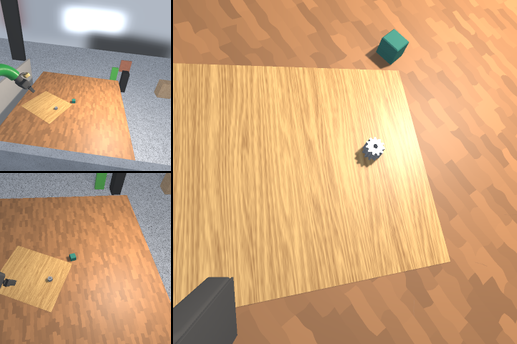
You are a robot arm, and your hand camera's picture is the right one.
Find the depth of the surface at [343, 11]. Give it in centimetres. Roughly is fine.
Roughly 46 cm from the viewpoint.
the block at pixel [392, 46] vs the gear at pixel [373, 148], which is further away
Looks like the block.
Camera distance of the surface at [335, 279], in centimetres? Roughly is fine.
31 cm or so.
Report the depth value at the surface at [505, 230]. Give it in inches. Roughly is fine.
Estimated at 15 in.
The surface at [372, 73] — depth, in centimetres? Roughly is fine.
Somewhere near 42 cm.
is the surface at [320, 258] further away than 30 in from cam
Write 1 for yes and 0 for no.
0
